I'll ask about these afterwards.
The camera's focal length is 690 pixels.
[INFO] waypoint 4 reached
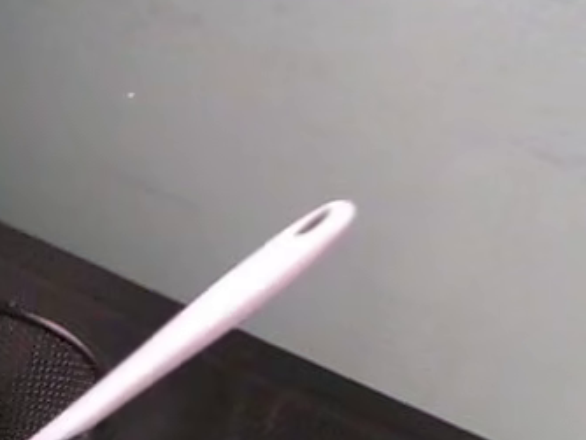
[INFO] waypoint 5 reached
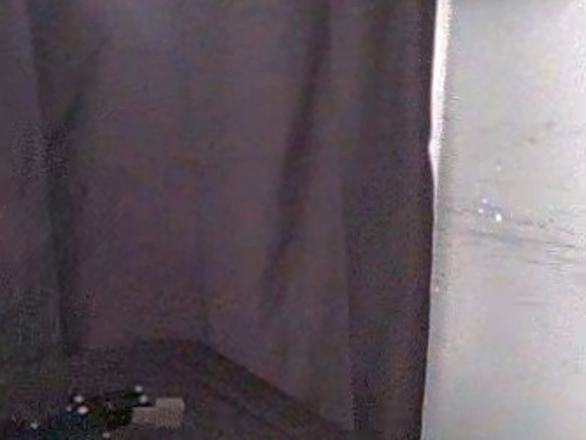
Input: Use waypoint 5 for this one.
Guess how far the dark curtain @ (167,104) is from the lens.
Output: roughly 85.9 centimeters
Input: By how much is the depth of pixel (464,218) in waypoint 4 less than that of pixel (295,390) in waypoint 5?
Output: 27.2 centimeters
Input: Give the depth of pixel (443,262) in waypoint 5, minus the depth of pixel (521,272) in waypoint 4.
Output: 24.5 centimeters
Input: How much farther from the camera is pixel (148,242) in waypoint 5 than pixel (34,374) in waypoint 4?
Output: 66.7 centimeters
